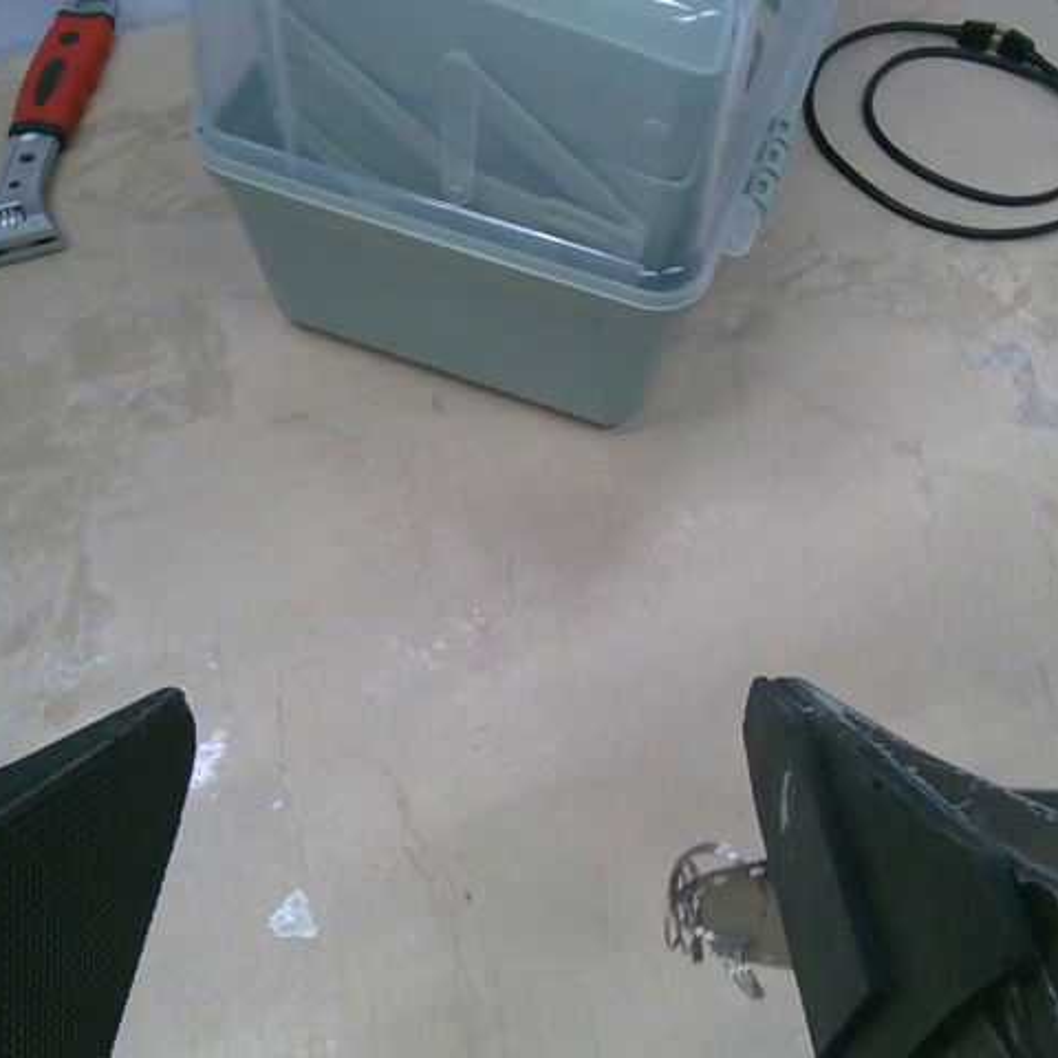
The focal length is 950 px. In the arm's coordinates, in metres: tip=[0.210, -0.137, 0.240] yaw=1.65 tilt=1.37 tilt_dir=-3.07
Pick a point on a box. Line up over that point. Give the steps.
Box: pixel (497, 164)
Where the gripper would land: (485, 916)
Gap right in the image ≈ -0.002 m
Gap up in the image ≈ 0.227 m
Image right, in the arm's axes = (cos(yaw), sin(yaw)) = (cos(1.65), sin(1.65)) = (-0.079, 0.997)
Image up, in the arm's axes = (-sin(yaw), cos(yaw)) = (-0.997, -0.079)
Move = gap right * image right + gap up * image up = -0.002 * (-0.079, 0.997) + 0.227 * (-0.997, -0.079) = (-0.226, -0.020) m
Goal = tip + move = (0.210, -0.137) + (-0.226, -0.020) = (-0.016, -0.157) m
Length of the move = sqrt((-0.226)^2 + (-0.020)^2) = 0.227 m
Lined up before the move (within 0.02 m)? 0.227 >= 0.02, so no
